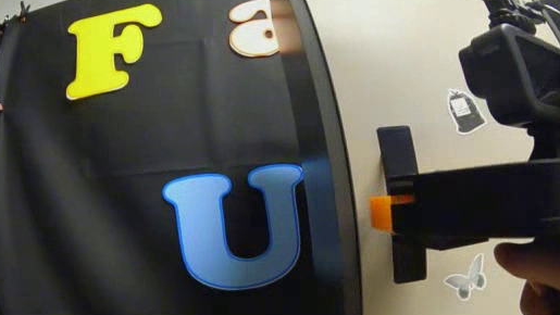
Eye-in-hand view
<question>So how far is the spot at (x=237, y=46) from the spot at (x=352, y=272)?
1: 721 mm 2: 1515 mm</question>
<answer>1: 721 mm</answer>
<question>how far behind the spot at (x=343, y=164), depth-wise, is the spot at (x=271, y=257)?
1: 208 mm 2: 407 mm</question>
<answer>2: 407 mm</answer>
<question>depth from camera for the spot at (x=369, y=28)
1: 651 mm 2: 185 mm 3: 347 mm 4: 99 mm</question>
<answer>3: 347 mm</answer>
